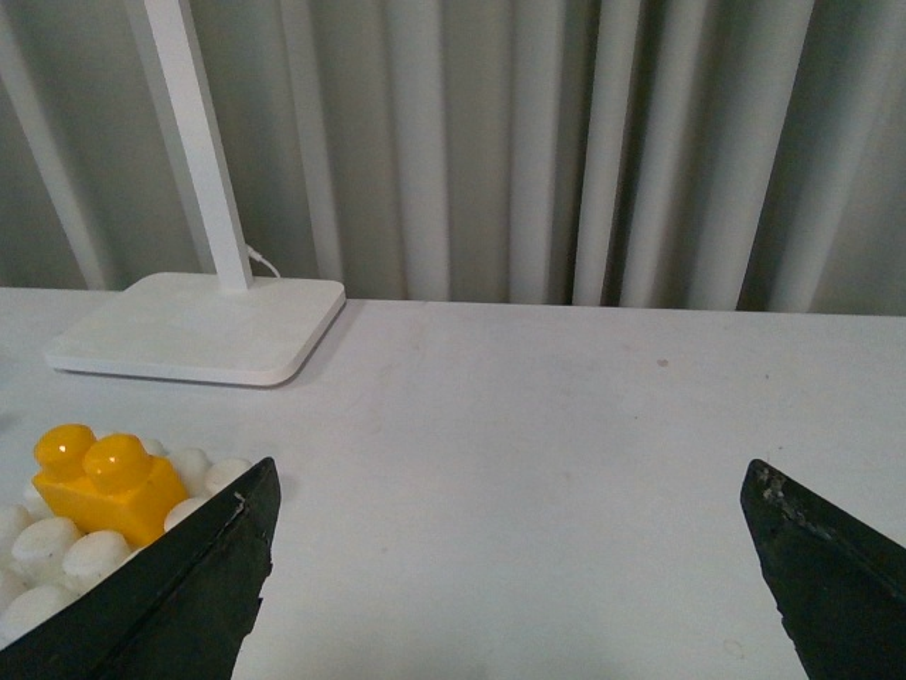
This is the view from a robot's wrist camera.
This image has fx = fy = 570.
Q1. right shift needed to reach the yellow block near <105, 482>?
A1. no

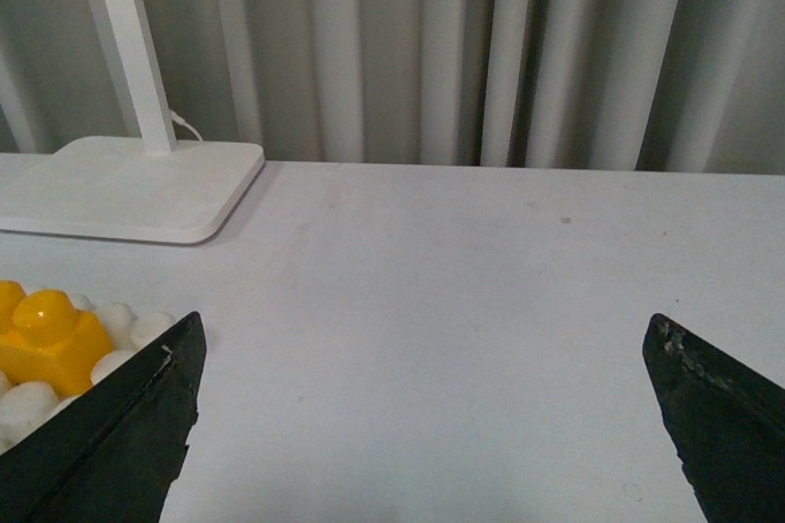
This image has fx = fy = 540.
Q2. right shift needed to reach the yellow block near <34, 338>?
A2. no

